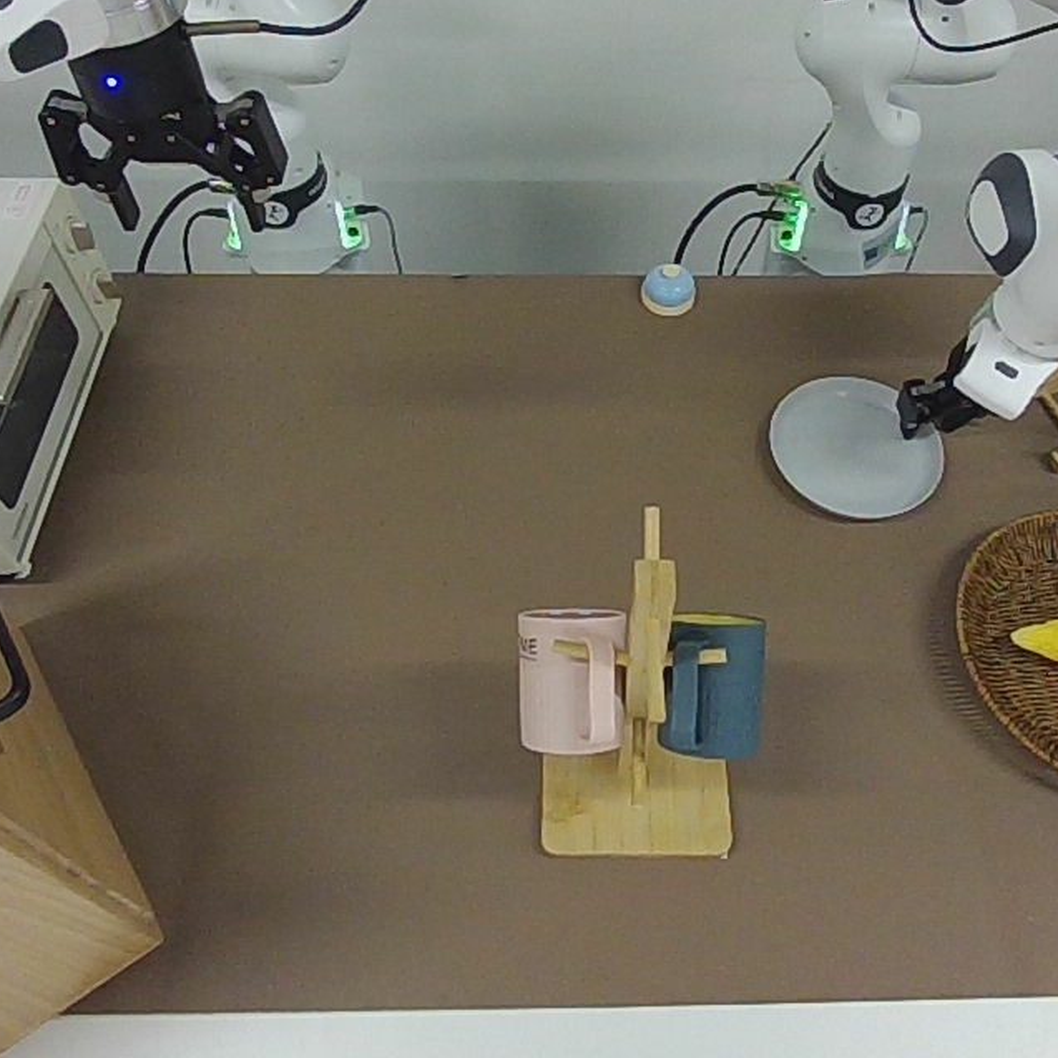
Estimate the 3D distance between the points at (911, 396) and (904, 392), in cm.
0.9
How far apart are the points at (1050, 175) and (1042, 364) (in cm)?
16.6
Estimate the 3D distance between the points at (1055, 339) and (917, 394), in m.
0.164
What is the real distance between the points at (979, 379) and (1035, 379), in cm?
5.2
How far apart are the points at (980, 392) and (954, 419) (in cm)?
19.1
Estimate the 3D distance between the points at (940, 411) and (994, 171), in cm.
26.0
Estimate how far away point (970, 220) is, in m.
0.926
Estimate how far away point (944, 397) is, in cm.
103.0
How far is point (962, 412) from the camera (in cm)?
108.6
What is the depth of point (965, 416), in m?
1.084
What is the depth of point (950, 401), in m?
1.039
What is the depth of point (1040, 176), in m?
0.867
